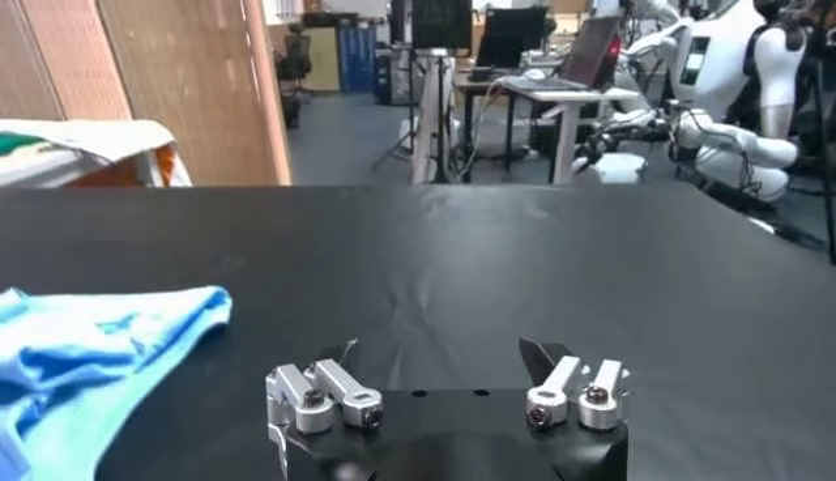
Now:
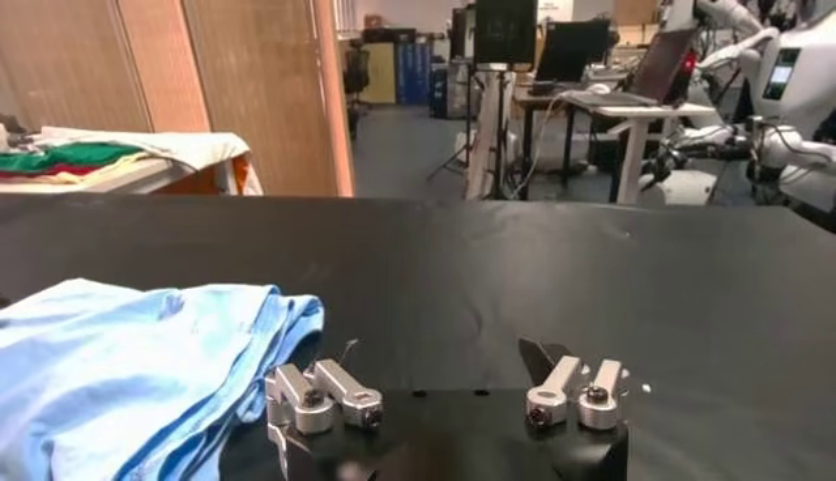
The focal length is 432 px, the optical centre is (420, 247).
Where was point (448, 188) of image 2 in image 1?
[393, 175]
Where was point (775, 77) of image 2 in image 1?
[689, 64]
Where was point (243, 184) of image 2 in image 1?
[169, 176]
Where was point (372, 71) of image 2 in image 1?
[314, 57]
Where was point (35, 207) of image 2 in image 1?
out of view
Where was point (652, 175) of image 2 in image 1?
[585, 158]
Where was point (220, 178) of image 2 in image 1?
[141, 170]
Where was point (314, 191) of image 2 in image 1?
[250, 181]
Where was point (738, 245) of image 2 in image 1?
[645, 219]
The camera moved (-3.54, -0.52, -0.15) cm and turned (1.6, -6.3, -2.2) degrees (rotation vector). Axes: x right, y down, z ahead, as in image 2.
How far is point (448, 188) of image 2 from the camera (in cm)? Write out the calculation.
Match in image 1: (393, 175)
Lens distortion: small
With the camera's turn undone = (393, 175) rotated by (-1.6, 6.3, 2.2) degrees = (443, 187)
Disparity in x = 443 - 448 = -5 px, too small to triangulate
Depth by eye ≈ 329.7 cm
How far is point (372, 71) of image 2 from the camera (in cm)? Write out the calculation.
Match in image 1: (314, 57)
Lens distortion: small
With the camera's turn undone = (314, 57) rotated by (-1.6, 6.3, 2.2) degrees = (371, 72)
Disparity in x = 371 - 372 = -1 px, too small to triangulate
Depth by eye ≈ 609.1 cm
